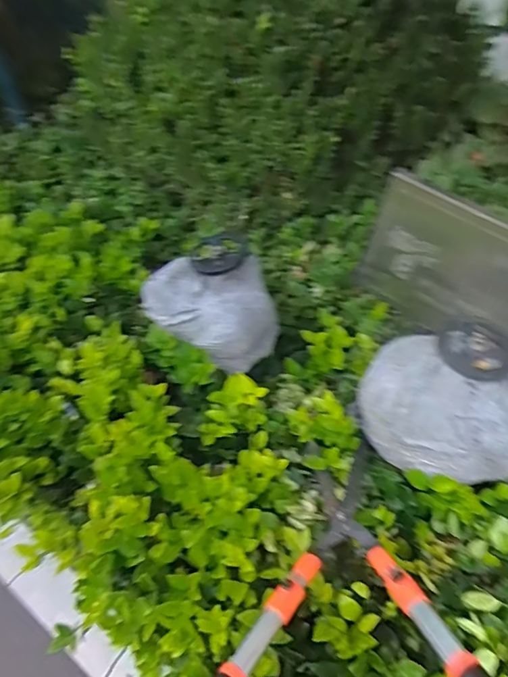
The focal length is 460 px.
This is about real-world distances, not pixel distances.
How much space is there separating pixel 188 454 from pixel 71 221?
89.9 centimetres

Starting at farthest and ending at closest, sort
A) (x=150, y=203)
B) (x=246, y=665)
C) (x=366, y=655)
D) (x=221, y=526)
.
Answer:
(x=150, y=203), (x=221, y=526), (x=366, y=655), (x=246, y=665)

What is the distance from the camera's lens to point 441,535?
2.862ft

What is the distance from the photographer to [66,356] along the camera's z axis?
1.09 meters

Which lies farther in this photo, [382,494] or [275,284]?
[275,284]

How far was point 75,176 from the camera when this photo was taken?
1.91 meters

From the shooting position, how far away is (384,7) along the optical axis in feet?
4.06

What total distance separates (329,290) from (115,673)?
118.1 cm

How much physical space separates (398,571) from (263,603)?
207 mm

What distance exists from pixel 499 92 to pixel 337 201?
1.01 meters

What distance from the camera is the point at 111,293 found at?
1315mm

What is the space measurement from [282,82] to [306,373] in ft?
2.52

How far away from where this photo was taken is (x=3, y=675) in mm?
1370

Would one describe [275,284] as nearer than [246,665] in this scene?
No

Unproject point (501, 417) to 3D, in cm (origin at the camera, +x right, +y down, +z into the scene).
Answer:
(40.5, 12.9, 74.9)

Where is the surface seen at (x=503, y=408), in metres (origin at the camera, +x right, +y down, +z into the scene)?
(0.412, 0.115, 0.756)

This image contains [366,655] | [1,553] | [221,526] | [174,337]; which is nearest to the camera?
[366,655]

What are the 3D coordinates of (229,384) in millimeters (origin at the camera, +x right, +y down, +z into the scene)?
(-55, 102, 1014)

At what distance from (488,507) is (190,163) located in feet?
3.85

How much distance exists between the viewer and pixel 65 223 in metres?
1.44

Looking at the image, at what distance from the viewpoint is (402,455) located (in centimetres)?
88.3

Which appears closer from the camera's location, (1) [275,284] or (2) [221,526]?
(2) [221,526]

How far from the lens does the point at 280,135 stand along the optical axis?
124.6cm
